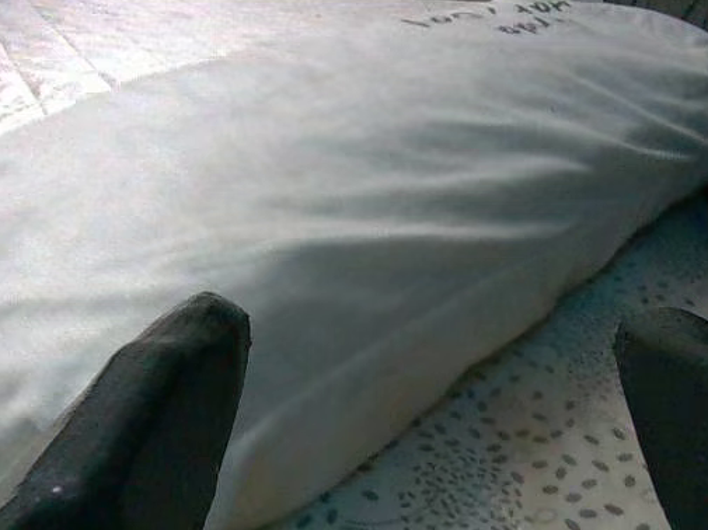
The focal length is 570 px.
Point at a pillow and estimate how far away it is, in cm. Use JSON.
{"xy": [397, 187], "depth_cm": 26.9}
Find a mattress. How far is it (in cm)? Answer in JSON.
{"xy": [506, 522], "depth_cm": 27.8}
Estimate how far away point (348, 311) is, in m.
0.236
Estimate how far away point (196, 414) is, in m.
0.076
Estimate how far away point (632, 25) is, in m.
0.451
